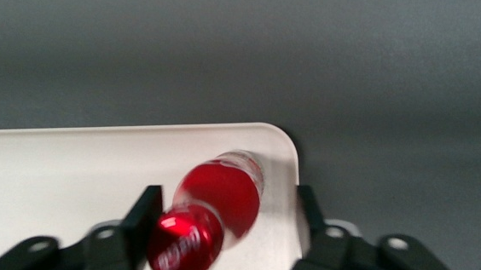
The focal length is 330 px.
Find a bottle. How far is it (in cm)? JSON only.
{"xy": [213, 210], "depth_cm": 12.9}
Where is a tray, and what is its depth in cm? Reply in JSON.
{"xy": [49, 182], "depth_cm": 32.0}
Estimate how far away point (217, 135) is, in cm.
31.4
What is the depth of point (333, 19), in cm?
32.1
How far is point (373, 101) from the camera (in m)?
0.308
